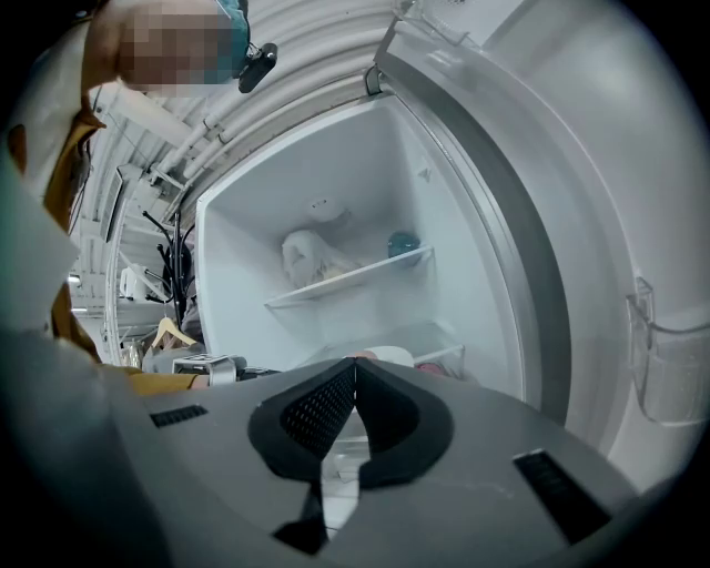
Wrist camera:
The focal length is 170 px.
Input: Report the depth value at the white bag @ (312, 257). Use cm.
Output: 48.7
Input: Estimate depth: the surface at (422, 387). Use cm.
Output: 6.8
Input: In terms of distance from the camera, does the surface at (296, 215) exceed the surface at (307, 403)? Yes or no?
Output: yes
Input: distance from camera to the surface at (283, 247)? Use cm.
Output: 45.1
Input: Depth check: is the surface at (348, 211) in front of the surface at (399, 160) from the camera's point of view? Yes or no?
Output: no
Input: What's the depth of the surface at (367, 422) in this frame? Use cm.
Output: 8.9
